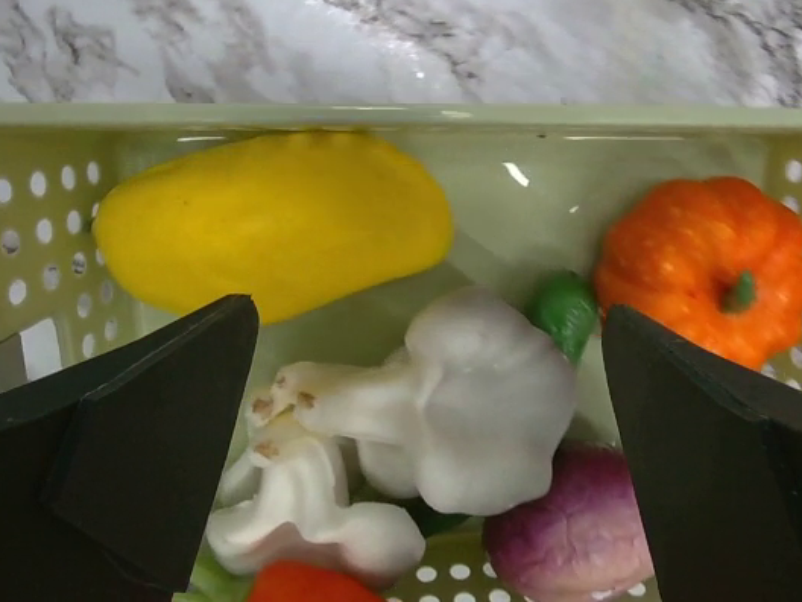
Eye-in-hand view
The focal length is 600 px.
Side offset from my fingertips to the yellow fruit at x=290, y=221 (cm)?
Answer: 4.4 to the left
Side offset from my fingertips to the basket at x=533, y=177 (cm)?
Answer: 4.2 to the right
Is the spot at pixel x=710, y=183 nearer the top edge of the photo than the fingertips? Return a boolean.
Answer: True
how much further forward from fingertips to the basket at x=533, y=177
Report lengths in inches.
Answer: 3.9
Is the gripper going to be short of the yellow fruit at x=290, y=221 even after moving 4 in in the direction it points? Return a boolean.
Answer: False
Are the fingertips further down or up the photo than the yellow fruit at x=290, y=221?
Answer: Down
